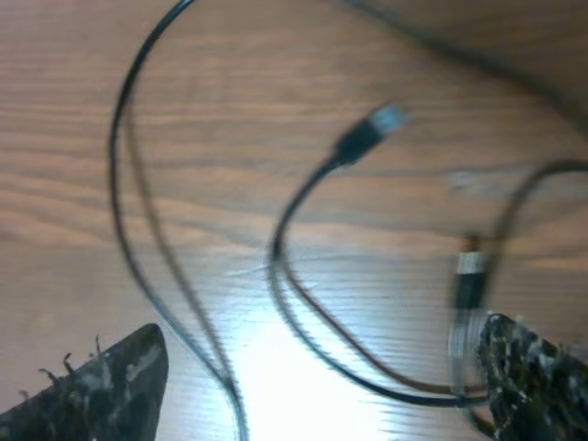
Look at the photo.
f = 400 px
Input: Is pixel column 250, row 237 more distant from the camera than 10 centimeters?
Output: Yes.
